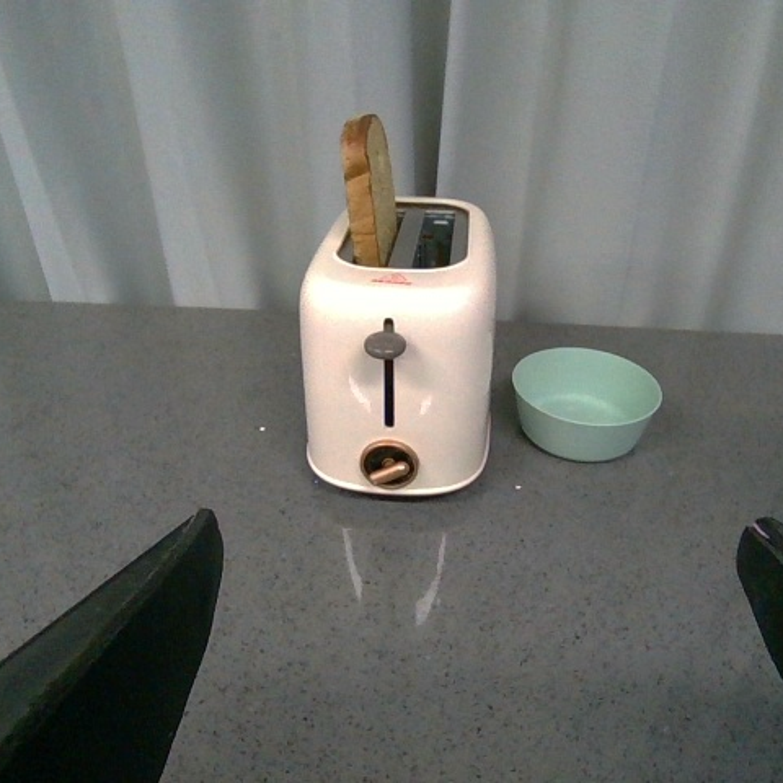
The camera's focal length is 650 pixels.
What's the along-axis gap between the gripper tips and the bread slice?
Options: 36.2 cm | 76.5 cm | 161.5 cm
36.2 cm
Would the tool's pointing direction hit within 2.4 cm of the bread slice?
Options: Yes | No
No
